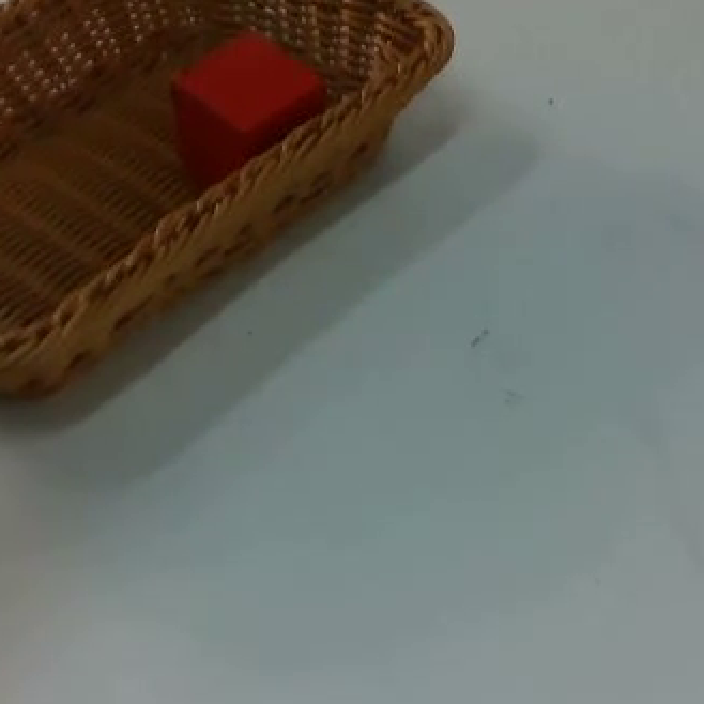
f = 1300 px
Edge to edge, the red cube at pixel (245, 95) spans 66 millimetres.
